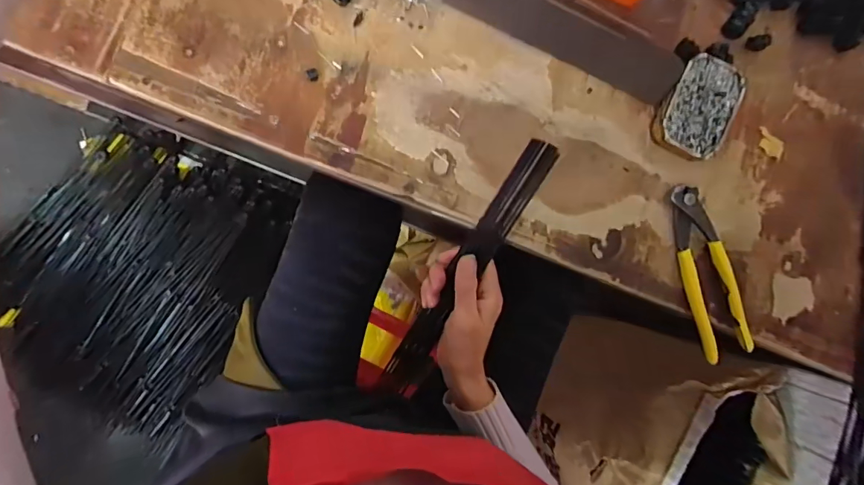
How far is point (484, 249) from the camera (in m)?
0.44
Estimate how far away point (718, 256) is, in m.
0.41
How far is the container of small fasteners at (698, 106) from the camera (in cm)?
41.7
